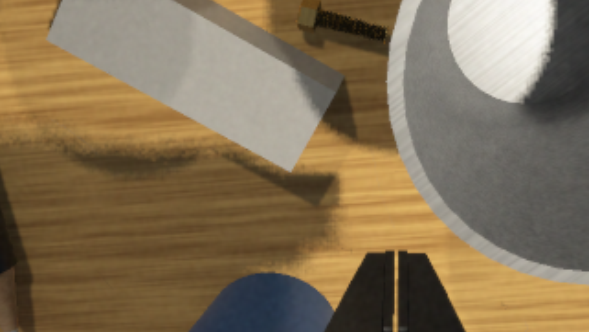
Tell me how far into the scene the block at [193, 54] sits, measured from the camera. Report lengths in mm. About 186 millimetres
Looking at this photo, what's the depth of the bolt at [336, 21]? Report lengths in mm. About 191 millimetres
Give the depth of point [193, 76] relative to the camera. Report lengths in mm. About 189 millimetres
